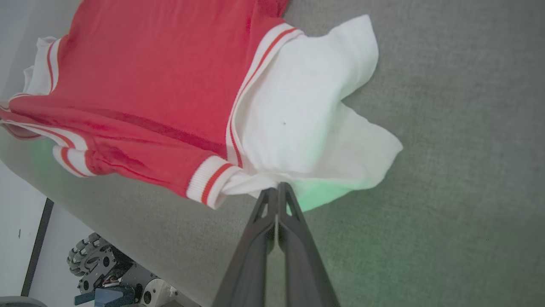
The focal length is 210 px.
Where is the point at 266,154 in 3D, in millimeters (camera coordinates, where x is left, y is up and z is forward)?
(3, -2, 154)

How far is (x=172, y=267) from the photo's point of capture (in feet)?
0.655

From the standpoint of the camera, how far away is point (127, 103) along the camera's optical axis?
0.231m

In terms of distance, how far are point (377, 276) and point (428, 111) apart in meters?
0.122

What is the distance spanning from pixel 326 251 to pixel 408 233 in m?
0.057

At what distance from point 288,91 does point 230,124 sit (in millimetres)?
53

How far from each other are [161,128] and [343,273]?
0.206 m

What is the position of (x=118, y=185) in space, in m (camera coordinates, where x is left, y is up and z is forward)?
(0.175, -0.038, 0.237)

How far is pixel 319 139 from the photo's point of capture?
143 millimetres

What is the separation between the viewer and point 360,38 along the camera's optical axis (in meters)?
0.155

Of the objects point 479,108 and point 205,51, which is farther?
point 205,51

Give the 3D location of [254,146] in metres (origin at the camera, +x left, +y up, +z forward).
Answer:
(0.012, 0.005, 0.160)

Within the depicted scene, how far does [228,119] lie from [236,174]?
0.168 feet

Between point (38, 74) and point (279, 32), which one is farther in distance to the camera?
point (38, 74)

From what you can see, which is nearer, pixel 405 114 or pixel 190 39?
pixel 405 114

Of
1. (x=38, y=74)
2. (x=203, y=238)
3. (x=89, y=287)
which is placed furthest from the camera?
(x=89, y=287)

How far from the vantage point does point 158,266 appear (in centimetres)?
20.6

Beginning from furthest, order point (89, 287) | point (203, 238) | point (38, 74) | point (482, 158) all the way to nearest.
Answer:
point (89, 287) → point (38, 74) → point (203, 238) → point (482, 158)

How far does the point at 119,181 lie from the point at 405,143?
0.287 metres

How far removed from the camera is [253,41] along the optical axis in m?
0.173

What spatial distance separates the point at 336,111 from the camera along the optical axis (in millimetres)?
151

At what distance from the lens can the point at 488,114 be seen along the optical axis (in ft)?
0.449

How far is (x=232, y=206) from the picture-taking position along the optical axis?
0.182 meters
